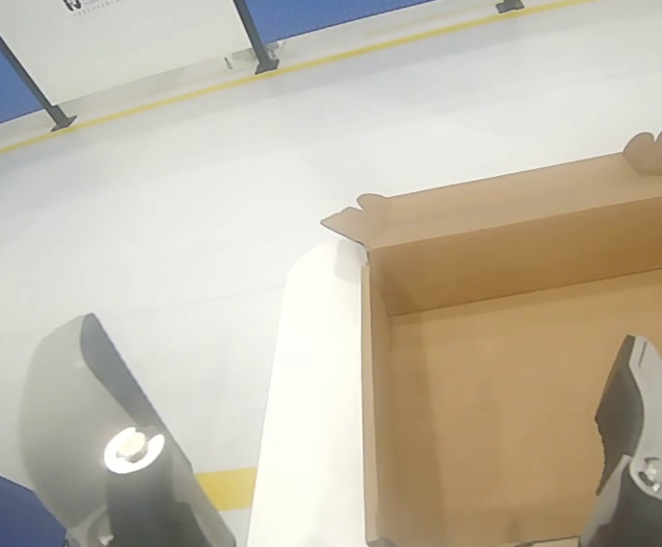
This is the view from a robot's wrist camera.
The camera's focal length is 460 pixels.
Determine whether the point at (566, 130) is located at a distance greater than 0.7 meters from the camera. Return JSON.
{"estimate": true}

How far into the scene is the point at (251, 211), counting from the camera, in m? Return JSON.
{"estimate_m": 1.967}

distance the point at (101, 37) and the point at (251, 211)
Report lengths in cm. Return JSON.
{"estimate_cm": 183.2}

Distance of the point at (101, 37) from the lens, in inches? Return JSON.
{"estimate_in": 117.2}

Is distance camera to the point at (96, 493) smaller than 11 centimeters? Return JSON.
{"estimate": true}

